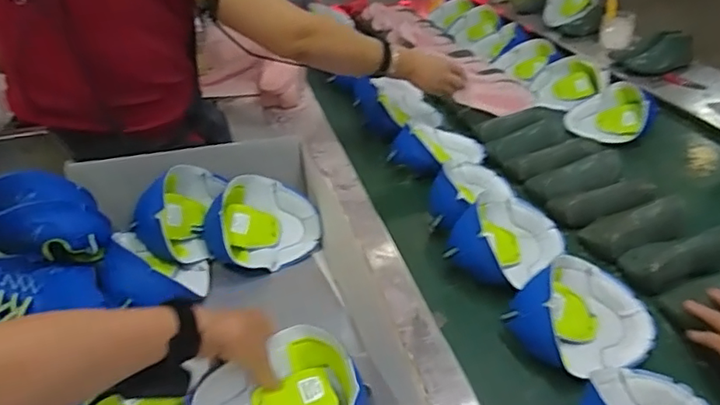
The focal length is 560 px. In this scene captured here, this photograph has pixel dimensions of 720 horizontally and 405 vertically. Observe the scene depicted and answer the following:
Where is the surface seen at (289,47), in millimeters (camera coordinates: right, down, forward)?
(-126, -275, 1000)

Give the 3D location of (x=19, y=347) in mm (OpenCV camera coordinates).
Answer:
(-236, 100, 387)

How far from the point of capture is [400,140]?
1120 millimetres

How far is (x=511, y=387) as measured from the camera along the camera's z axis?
71.5 cm

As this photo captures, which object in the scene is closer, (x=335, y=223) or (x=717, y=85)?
(x=335, y=223)

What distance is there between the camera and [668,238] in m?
0.881

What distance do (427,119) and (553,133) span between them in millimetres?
280

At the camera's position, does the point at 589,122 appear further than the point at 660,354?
Yes

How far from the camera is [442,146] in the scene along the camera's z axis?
3.870 feet

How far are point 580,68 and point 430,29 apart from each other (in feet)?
1.663

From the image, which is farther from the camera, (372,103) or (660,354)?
(372,103)

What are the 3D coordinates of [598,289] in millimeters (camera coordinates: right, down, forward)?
(330, 120, 776)

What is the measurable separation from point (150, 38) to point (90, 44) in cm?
9.3

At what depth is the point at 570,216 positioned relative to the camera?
950 mm

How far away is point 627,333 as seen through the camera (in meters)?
0.744

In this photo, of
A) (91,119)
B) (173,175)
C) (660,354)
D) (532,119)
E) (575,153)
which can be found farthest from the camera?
(532,119)

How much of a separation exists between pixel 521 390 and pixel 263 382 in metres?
0.324

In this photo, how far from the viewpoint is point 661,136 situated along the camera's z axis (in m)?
1.247

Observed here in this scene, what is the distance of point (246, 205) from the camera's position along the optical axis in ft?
2.900

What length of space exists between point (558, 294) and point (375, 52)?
0.551 m

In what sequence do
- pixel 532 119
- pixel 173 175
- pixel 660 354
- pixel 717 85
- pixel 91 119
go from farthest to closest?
1. pixel 717 85
2. pixel 532 119
3. pixel 91 119
4. pixel 173 175
5. pixel 660 354

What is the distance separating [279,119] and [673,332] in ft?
3.076

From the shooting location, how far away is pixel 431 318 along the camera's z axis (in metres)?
0.768
